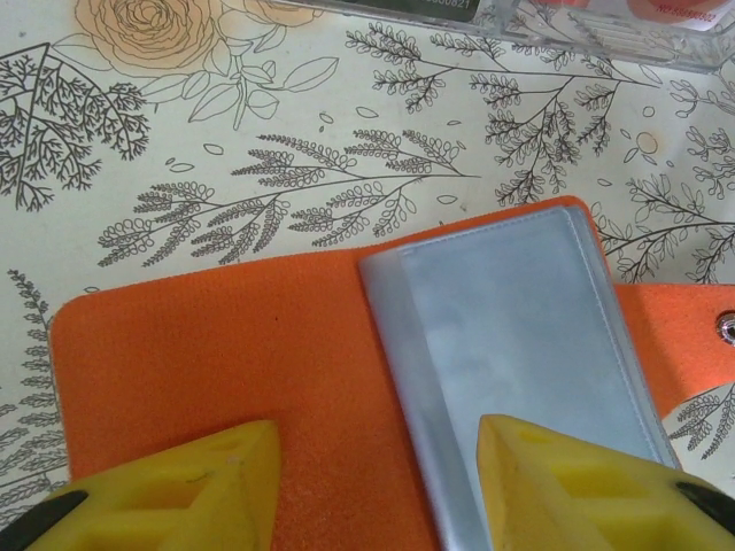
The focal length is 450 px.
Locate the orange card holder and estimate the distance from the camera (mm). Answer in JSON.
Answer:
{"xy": [207, 356], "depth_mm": 99}

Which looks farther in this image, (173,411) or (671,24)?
(671,24)

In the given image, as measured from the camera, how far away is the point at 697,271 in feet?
0.52

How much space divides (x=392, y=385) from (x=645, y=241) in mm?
107

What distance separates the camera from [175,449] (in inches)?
3.07

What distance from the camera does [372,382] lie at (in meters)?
0.11

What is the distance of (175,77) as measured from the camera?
128 millimetres

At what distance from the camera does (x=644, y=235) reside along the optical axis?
0.510 ft

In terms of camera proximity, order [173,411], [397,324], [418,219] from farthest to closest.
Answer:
[418,219] > [397,324] > [173,411]

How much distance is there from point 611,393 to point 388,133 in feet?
0.33

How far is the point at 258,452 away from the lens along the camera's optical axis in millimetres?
79

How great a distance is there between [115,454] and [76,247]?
0.178 ft

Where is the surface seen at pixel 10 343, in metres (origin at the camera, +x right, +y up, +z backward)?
(-0.085, -0.016, -0.105)

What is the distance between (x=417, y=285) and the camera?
0.12 meters

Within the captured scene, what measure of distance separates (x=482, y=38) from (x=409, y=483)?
14.7 centimetres

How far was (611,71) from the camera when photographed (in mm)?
169

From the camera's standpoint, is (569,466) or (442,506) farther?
(442,506)

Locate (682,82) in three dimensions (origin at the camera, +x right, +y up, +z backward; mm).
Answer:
(124, 77, -176)
